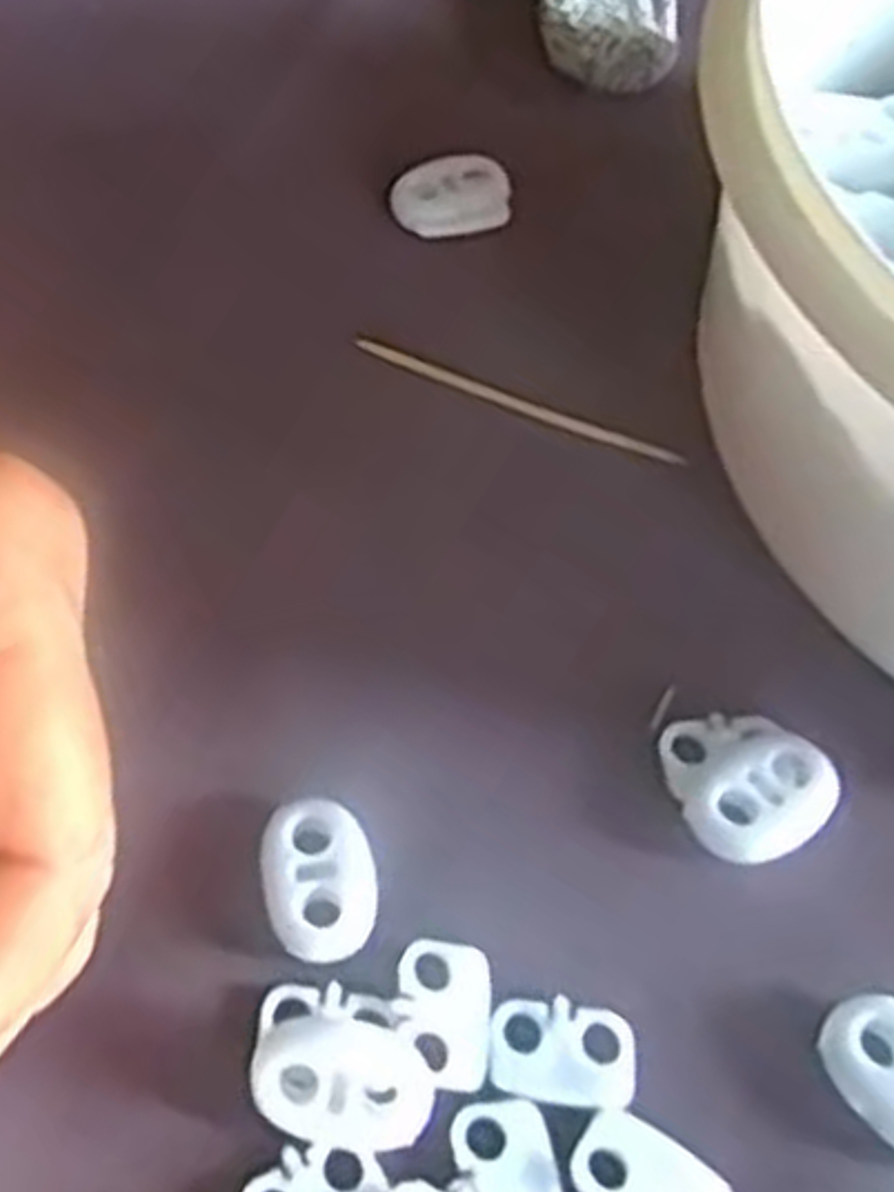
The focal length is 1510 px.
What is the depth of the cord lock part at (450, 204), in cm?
28.6
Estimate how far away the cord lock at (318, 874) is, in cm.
20.9
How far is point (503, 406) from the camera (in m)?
0.257
